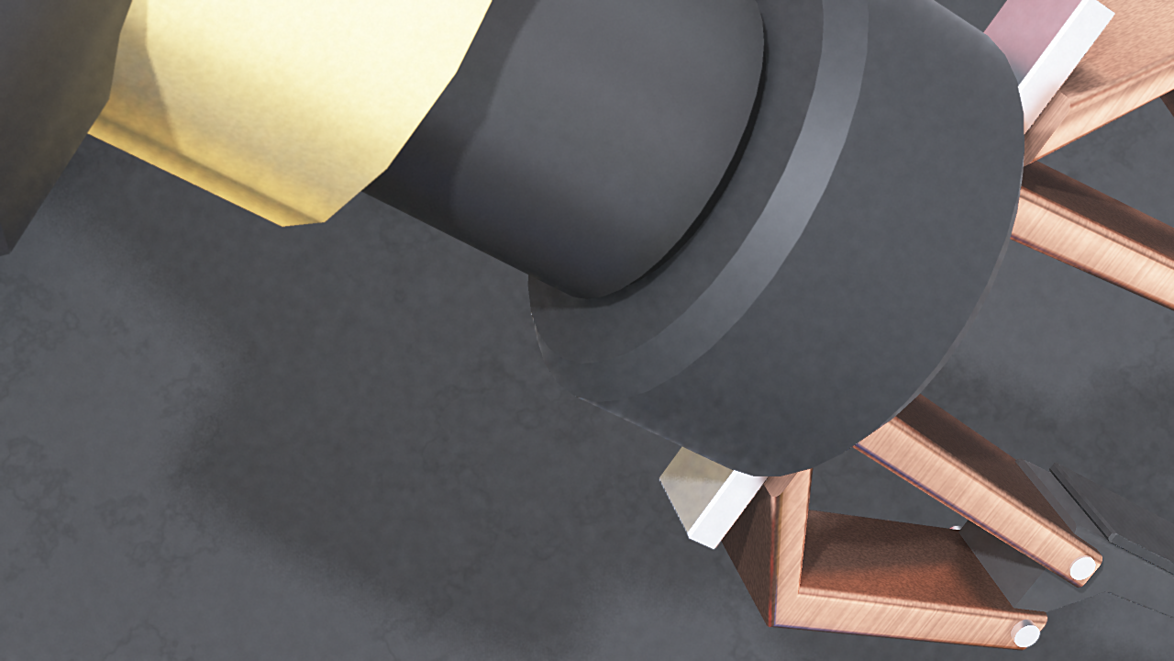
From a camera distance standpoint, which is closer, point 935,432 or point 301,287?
point 935,432

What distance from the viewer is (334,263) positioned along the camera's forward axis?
593 millimetres

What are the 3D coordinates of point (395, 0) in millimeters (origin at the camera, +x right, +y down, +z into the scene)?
(-22, -38, 222)

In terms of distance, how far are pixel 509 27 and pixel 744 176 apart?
3.9cm

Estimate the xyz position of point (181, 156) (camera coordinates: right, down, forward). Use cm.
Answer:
(-5.0, -2.1, 23.7)

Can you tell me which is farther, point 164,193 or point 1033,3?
point 164,193

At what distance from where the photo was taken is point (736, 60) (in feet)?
0.835

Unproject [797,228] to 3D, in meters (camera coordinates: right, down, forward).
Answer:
(0.027, -0.013, 0.246)

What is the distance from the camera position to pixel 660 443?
571mm

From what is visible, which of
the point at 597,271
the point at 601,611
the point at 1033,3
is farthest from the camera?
the point at 601,611

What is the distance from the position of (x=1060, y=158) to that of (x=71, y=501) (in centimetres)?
32.0

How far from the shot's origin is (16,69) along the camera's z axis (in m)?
0.199

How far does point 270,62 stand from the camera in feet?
0.730

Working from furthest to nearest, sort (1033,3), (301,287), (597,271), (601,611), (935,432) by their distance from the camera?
(301,287) → (601,611) → (935,432) → (1033,3) → (597,271)

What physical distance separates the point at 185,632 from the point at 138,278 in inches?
4.42

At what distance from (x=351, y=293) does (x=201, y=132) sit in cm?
36.0

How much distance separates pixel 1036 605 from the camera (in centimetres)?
32.4

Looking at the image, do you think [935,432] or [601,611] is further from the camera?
[601,611]

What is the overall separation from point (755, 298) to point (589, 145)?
29 mm

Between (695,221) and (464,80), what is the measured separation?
39mm

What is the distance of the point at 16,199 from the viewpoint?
0.694 ft

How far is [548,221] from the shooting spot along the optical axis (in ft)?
0.830

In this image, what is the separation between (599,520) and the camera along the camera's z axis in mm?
563
